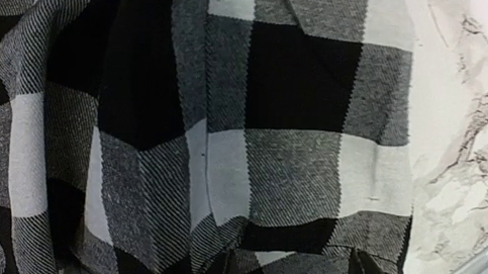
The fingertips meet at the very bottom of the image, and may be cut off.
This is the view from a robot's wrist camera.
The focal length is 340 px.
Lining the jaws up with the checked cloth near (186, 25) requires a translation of 0.03m left and 0.07m up.
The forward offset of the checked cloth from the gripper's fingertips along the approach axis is 0.03m.
